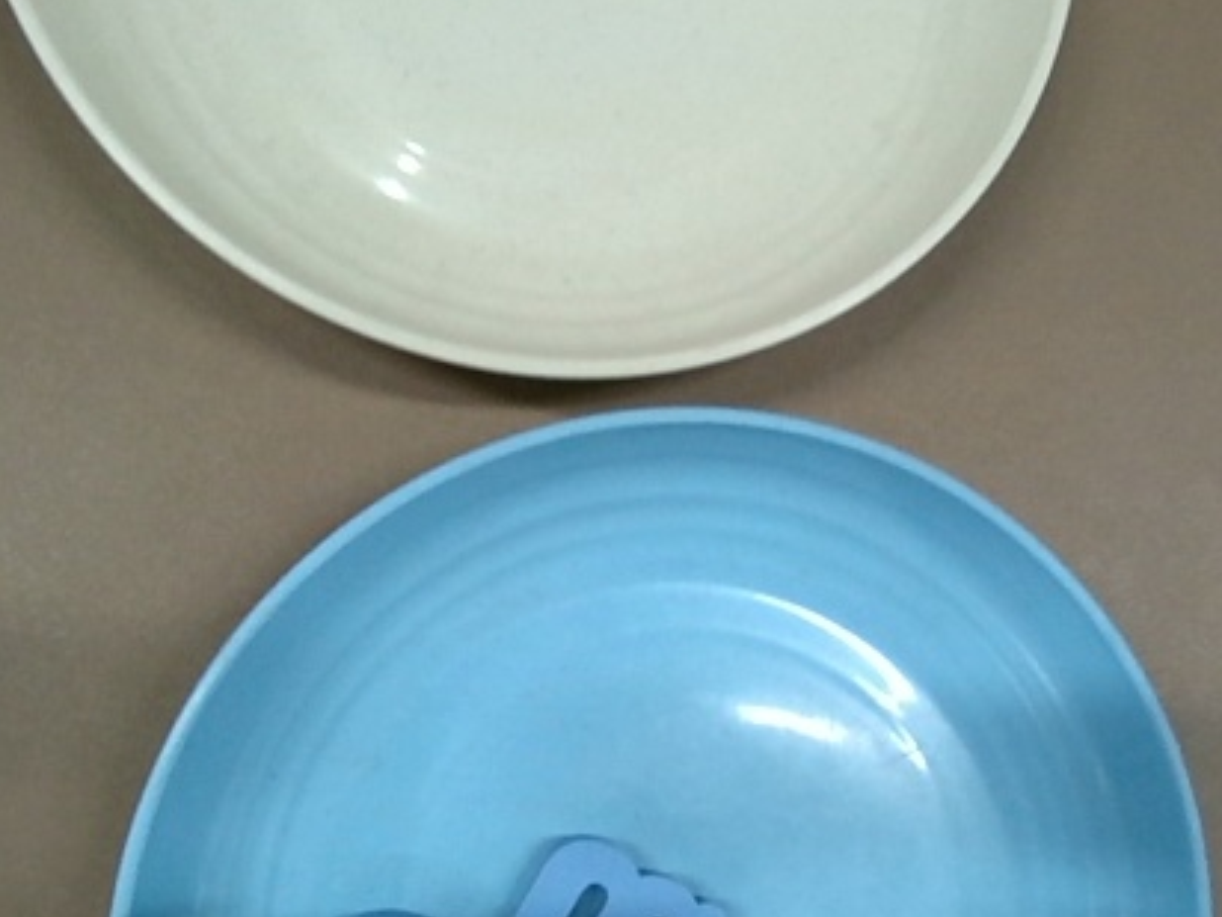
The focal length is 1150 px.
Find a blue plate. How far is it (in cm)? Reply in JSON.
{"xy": [648, 526], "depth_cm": 21.5}
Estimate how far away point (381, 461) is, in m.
0.218
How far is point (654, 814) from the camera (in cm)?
22.3
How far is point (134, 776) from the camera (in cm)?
20.8
